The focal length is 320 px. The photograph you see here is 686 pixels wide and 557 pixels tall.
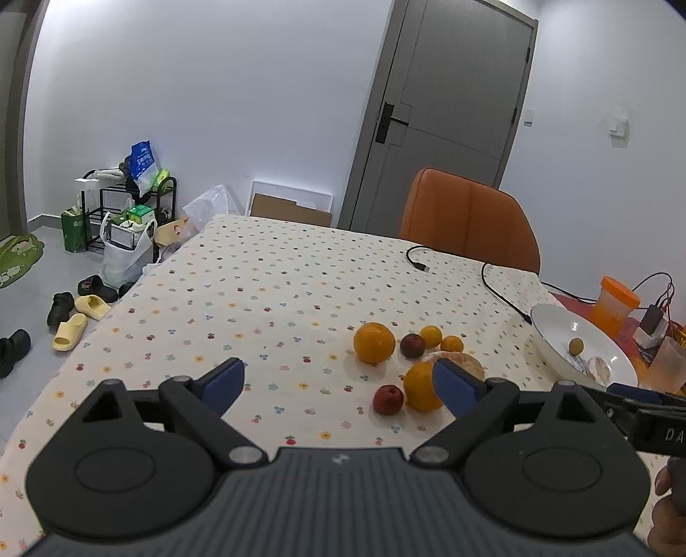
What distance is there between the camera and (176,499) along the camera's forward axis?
0.042 m

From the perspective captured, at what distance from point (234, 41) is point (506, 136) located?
1636 millimetres

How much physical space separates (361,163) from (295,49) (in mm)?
744

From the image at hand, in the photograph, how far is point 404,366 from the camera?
295 millimetres

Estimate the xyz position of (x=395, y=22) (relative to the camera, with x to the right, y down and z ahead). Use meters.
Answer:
(0.292, -1.407, 1.250)

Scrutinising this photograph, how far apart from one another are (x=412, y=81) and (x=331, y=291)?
1.559 metres

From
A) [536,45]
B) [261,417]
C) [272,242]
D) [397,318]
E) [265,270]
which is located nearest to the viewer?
[261,417]

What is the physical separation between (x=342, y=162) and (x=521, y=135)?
1.058 meters

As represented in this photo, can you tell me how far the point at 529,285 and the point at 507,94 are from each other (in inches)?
59.45

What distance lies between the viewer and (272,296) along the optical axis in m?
0.350

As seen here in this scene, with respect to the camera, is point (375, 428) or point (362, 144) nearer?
point (375, 428)

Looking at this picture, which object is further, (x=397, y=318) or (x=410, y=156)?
(x=410, y=156)

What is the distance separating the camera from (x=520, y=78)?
4.497ft

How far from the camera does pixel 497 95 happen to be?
143.6cm

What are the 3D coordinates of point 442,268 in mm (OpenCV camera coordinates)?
(179, -32, 542)

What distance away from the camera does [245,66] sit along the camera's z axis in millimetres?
1359

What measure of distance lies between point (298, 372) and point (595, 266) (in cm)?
122.1

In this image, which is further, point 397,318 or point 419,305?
point 419,305

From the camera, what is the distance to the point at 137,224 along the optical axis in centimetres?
134.9

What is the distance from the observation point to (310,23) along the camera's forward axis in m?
1.260

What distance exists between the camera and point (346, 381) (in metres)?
0.262

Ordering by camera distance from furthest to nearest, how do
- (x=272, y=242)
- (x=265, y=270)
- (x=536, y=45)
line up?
1. (x=536, y=45)
2. (x=272, y=242)
3. (x=265, y=270)

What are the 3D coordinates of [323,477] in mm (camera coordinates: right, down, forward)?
(-3, 36, 53)
